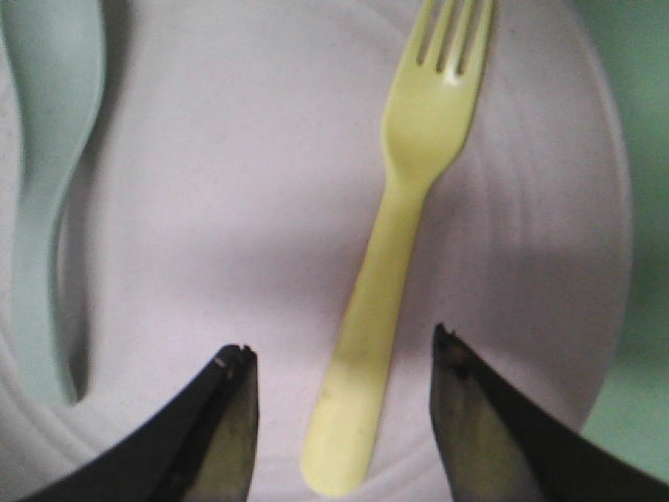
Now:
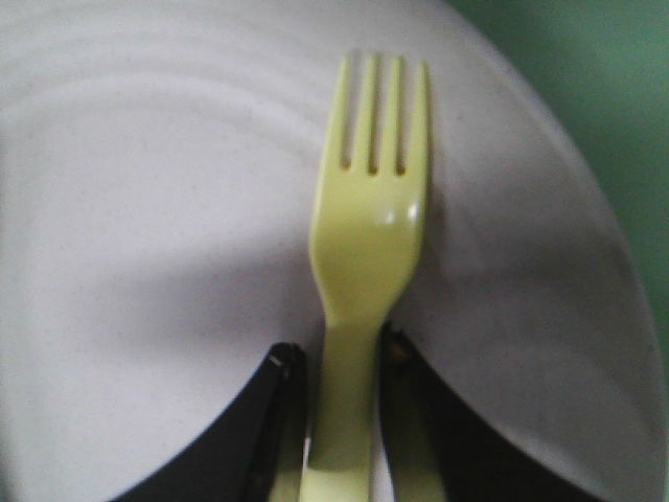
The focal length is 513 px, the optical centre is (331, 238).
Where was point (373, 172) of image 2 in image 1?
[440, 70]
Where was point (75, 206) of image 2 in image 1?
[199, 72]
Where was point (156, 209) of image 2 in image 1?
[263, 82]
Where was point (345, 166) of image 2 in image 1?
[420, 61]
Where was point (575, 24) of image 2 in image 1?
out of view
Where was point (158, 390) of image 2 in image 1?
[239, 229]
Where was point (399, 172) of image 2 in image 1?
[461, 69]
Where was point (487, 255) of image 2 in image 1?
[514, 145]
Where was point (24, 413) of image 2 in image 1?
[122, 238]
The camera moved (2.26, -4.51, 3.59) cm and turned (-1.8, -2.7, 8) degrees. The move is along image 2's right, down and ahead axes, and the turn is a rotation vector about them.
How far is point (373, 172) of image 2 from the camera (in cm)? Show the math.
Match in image 1: (440, 70)
Lens distortion: small
With the camera's turn undone = (440, 70) rotated by (1.8, 2.7, -8) degrees = (441, 35)
Shift in y = 35 - 172 = -137 px
Pixels from centre = 35 - 238 = -203 px
Depth = (focal length * move down - pixels from centre * move ahead) / shift = (513 * (-4.51) - (-203) * 3.59) / (-137) = (-2313.63 - (-728.77)) / (-137) = -1584.86 / (-137) = 11.6 cm
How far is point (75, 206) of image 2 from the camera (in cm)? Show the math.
Match in image 1: (199, 72)
Lens distortion: small
With the camera's turn undone = (199, 72) rotated by (1.8, 2.7, -8) degrees = (200, 75)
Shift in y = 75 - 206 = -131 px
Pixels from centre = 75 - 238 = -163 px
Depth = (focal length * move down - pixels from centre * move ahead) / shift = (513 * (-4.51) - (-163) * 3.59) / (-131) = (-2313.63 - (-585.17)) / (-131) = -1728.46 / (-131) = 13.2 cm
